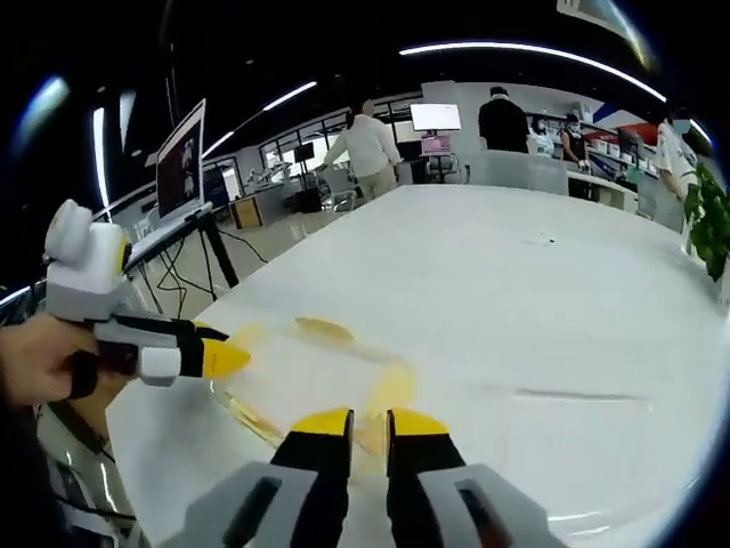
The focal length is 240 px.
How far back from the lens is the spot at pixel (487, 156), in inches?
30.1
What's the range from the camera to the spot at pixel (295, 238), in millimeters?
2928
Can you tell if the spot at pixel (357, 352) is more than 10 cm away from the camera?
yes
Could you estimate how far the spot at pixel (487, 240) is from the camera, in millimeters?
362
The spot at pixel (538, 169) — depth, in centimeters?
67.3
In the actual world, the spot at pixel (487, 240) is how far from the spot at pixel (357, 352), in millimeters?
299
